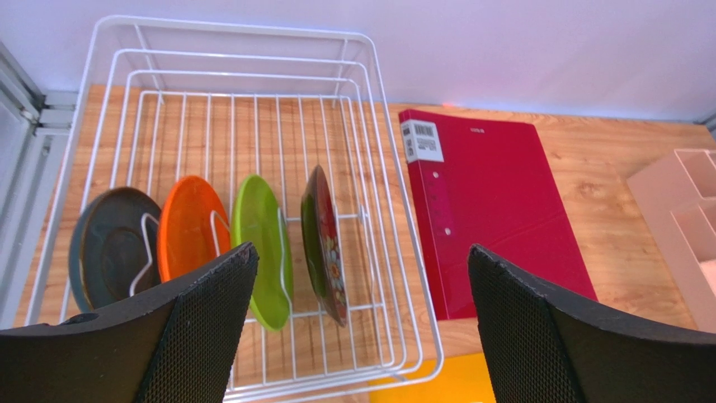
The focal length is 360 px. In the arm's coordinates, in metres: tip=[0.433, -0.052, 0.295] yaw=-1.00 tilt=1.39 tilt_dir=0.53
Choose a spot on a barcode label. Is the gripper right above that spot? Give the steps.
Barcode label: pixel (422, 140)
Spot straight below the gripper: (310, 347)
Error right in the image ~ 0.142 m
Error up in the image ~ 0.293 m
Image right, in the arm's axes = (cos(yaw), sin(yaw)) = (cos(-1.00), sin(-1.00)) = (0.540, -0.841)
Image up, in the arm's axes = (-sin(yaw), cos(yaw)) = (0.841, 0.540)
Move = error right * image right + error up * image up = 0.142 * (0.540, -0.841) + 0.293 * (0.841, 0.540) = (0.323, 0.039) m
New position = tip + move = (0.433, -0.052) + (0.323, 0.039) = (0.756, -0.013) m
Distance to move = sqrt(0.323**2 + 0.039**2) = 0.325 m
Lined up (within 0.02 m)? 0.325 >= 0.02, so no
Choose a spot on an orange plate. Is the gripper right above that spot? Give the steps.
Orange plate: pixel (189, 226)
Spot straight below the gripper: (310, 347)
Error right in the image ~ -0.124 m
Error up in the image ~ 0.085 m
Image right, in the arm's axes = (cos(yaw), sin(yaw)) = (cos(-1.00), sin(-1.00)) = (0.540, -0.841)
Image up, in the arm's axes = (-sin(yaw), cos(yaw)) = (0.841, 0.540)
Move = error right * image right + error up * image up = -0.124 * (0.540, -0.841) + 0.085 * (0.841, 0.540) = (0.005, 0.150) m
New position = tip + move = (0.433, -0.052) + (0.005, 0.150) = (0.438, 0.098) m
Distance to move = sqrt(0.005**2 + 0.150**2) = 0.150 m
Lined up (within 0.02 m)? 0.150 >= 0.02, so no
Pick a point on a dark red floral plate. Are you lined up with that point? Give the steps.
Dark red floral plate: pixel (323, 243)
Spot straight below the gripper: (310, 347)
Error right in the image ~ -0.005 m, after correcting for the viewing angle (in raw pixels, the point is right of the landing spot)
Error up in the image ~ 0.060 m
Image right, in the arm's axes = (cos(yaw), sin(yaw)) = (cos(-1.00), sin(-1.00)) = (0.540, -0.841)
Image up, in the arm's axes = (-sin(yaw), cos(yaw)) = (0.841, 0.540)
Move = error right * image right + error up * image up = -0.005 * (0.540, -0.841) + 0.060 * (0.841, 0.540) = (0.048, 0.037) m
New position = tip + move = (0.433, -0.052) + (0.048, 0.037) = (0.481, -0.015) m
Distance to move = sqrt(0.048**2 + 0.037**2) = 0.061 m
Lined up (within 0.02 m)? 0.061 >= 0.02, so no
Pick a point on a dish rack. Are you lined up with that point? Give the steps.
Dish rack: pixel (236, 28)
Spot straight below the gripper: (310, 347)
Error right in the image ~ -0.122 m
Error up in the image ~ 0.328 m
Image right, in the arm's axes = (cos(yaw), sin(yaw)) = (cos(-1.00), sin(-1.00)) = (0.540, -0.841)
Image up, in the arm's axes = (-sin(yaw), cos(yaw)) = (0.841, 0.540)
Move = error right * image right + error up * image up = -0.122 * (0.540, -0.841) + 0.328 * (0.841, 0.540) = (0.210, 0.280) m
New position = tip + move = (0.433, -0.052) + (0.210, 0.280) = (0.643, 0.228) m
Distance to move = sqrt(0.210**2 + 0.280**2) = 0.350 m
Lined up (within 0.02 m)? 0.350 >= 0.02, so no
